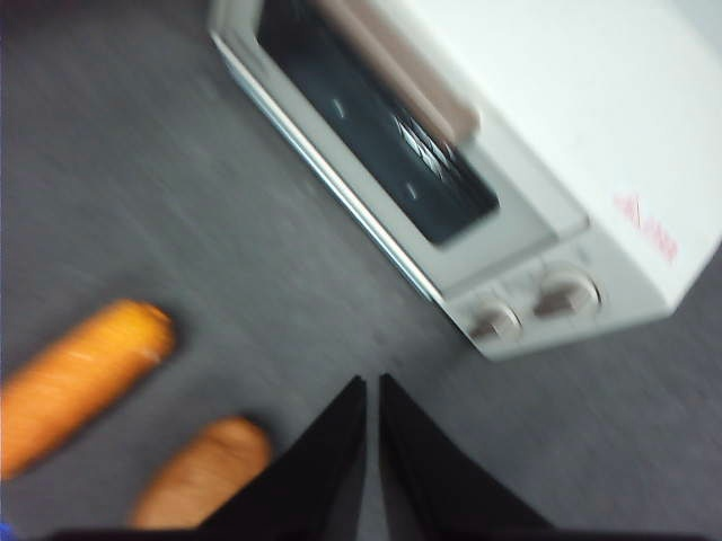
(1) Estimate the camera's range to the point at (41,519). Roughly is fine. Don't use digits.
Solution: Thirty centimetres.
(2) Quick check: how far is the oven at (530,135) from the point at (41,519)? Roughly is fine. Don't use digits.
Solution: Thirty-six centimetres.
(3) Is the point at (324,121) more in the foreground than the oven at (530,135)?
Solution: No.
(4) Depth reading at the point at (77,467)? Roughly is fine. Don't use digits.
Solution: Thirty-two centimetres.
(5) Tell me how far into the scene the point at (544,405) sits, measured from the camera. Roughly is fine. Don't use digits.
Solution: Forty-six centimetres.
